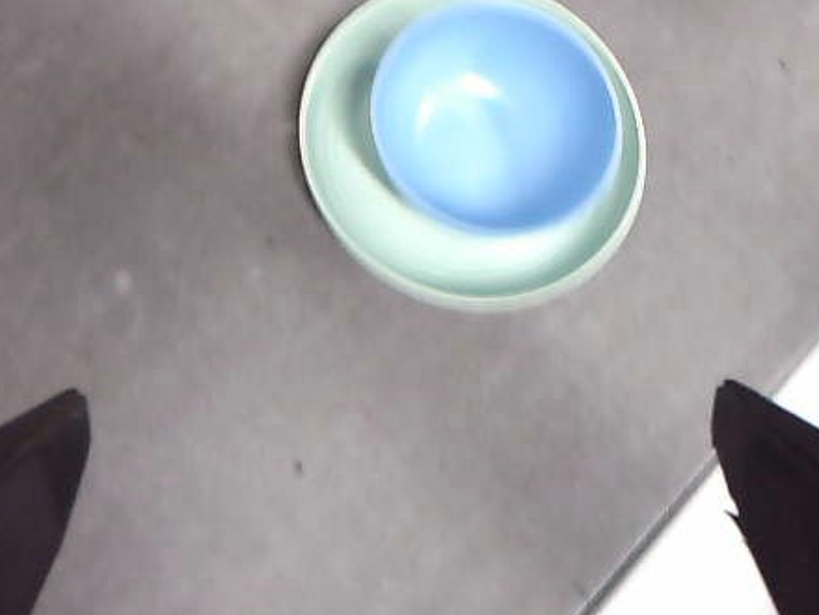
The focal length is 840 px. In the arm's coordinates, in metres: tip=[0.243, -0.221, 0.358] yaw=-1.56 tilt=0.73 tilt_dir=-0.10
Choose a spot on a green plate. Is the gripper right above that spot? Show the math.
Green plate: pixel (447, 265)
Spot straight below the gripper: (342, 494)
Gap right in the picture ≈ 0.055 m
Gap up in the picture ≈ 0.120 m
Picture right, in the arm's axes = (cos(yaw), sin(yaw)) = (cos(-1.56), sin(-1.56)) = (0.011, -1.000)
Picture up, in the arm's axes = (-sin(yaw), cos(yaw)) = (1.000, 0.011)
Move = gap right × picture right + gap up × picture up = 0.055 × (0.011, -1.000) + 0.120 × (1.000, 0.011) = (0.121, -0.054) m
Target = tip + move = (0.243, -0.221) + (0.121, -0.054) = (0.364, -0.275) m
Length of the move = √(0.121² + (-0.054)²) = 0.133 m
Lined up (within 0.02 m)? 0.133 ≥ 0.02, so no
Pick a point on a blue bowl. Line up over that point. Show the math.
Blue bowl: pixel (496, 125)
Spot straight below the gripper: (342, 494)
Gap right in the picture ≈ 0.086 m
Gap up in the picture ≈ 0.208 m
Picture right, in the arm's axes = (cos(yaw), sin(yaw)) = (cos(-1.56), sin(-1.56)) = (0.011, -1.000)
Picture up, in the arm's axes = (-sin(yaw), cos(yaw)) = (1.000, 0.011)
Move = gap right × picture right + gap up × picture up = 0.086 × (0.011, -1.000) + 0.208 × (1.000, 0.011) = (0.209, -0.084) m
Target = tip + move = (0.243, -0.221) + (0.209, -0.084) = (0.452, -0.305) m
Length of the move = √(0.209² + (-0.084)²) = 0.225 m
Lined up before the move (within 0.02 m)? 0.225 ≥ 0.02, so no
